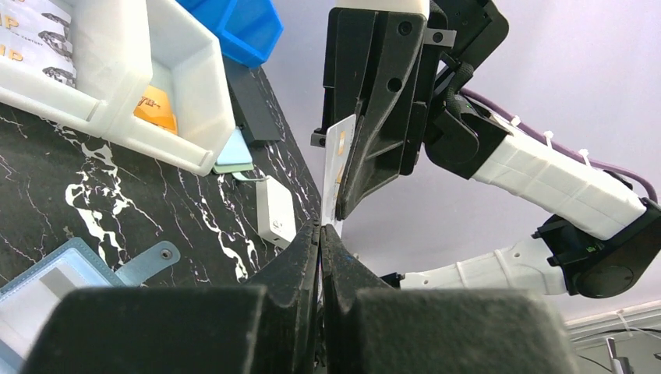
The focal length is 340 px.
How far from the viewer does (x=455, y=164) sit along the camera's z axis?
30.2 cm

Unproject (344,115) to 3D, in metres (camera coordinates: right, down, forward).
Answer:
(0.011, -0.042, 0.192)

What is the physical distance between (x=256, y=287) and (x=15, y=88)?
0.29 meters

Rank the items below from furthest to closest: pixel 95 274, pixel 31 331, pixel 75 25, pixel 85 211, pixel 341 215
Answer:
pixel 75 25 → pixel 85 211 → pixel 95 274 → pixel 31 331 → pixel 341 215

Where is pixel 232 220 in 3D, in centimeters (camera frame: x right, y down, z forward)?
(-12.0, 3.9, 44.3)

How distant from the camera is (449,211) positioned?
2.371ft

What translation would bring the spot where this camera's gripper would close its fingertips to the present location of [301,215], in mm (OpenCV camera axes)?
(-41, 30, 491)

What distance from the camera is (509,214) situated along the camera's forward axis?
68.9 centimetres

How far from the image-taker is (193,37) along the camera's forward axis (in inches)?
16.30

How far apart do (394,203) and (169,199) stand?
51.0 cm

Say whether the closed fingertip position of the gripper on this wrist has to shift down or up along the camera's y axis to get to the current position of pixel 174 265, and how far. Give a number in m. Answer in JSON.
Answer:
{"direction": "down", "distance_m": 0.056}

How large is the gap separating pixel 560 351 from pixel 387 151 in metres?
0.20

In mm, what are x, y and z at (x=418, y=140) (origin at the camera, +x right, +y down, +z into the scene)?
(63, -33, 226)

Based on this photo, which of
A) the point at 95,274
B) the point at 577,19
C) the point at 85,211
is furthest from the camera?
the point at 577,19

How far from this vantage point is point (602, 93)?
609mm

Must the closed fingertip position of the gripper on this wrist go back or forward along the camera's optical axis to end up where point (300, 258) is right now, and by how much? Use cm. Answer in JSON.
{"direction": "back", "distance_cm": 4.9}

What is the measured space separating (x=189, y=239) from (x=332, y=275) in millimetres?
313

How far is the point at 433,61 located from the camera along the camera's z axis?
215 millimetres

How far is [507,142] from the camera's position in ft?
0.99

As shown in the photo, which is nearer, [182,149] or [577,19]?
[182,149]

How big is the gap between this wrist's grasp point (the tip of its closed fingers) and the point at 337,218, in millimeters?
27

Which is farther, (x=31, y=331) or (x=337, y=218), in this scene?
(x=31, y=331)

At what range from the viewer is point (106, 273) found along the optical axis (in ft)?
0.85

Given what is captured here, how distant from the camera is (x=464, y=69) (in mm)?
277

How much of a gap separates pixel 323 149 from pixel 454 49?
1.721ft

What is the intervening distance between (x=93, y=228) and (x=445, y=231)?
2.122 ft

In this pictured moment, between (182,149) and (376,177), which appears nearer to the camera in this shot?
(376,177)
